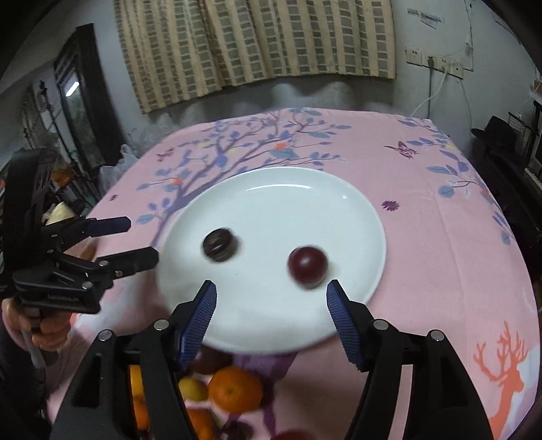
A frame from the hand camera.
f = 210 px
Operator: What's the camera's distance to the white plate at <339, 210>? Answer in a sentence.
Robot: The distance between the lens and the white plate at <339, 210> is 253 millimeters.
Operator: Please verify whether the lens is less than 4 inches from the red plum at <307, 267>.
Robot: No.
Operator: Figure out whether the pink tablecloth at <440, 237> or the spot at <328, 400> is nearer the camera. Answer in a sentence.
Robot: In the depth comparison of the spot at <328, 400> and the pink tablecloth at <440, 237>, the closer one is the spot at <328, 400>.
